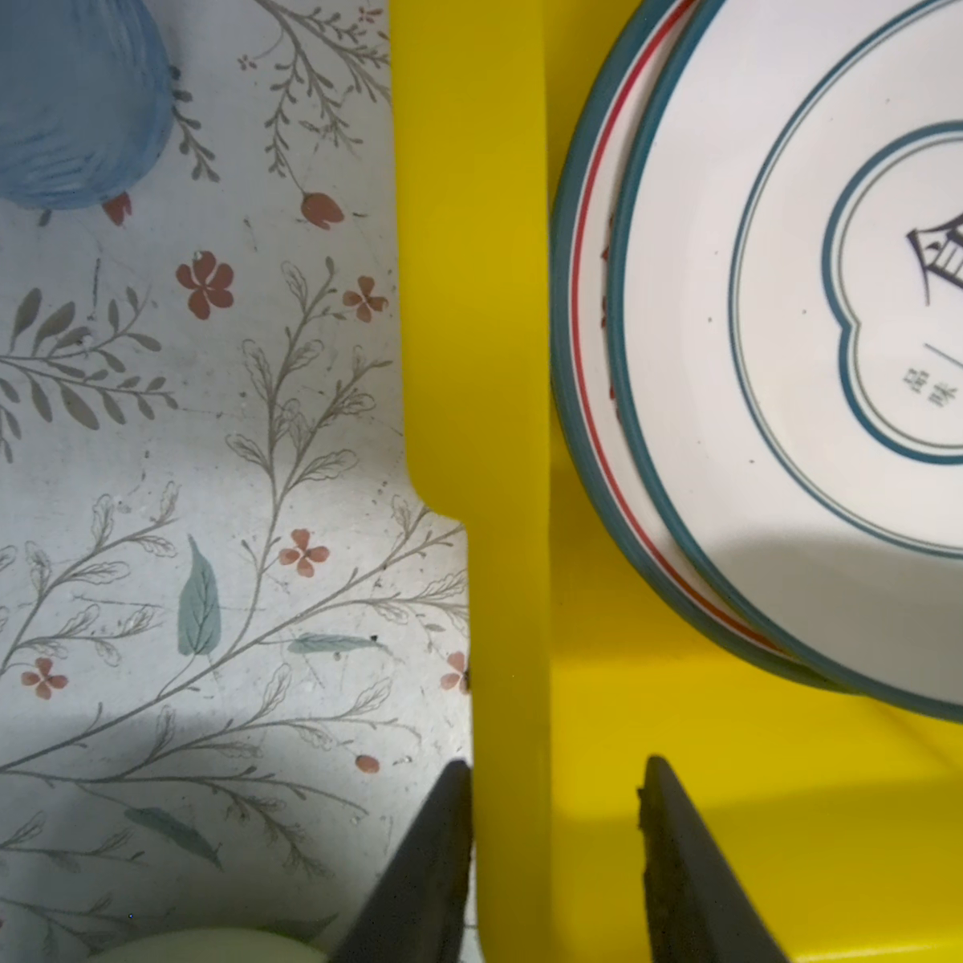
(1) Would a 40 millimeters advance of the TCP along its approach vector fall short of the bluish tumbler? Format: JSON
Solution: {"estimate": true}
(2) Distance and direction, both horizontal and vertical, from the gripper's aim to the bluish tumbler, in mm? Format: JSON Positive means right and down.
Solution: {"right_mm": -110, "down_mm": -104}
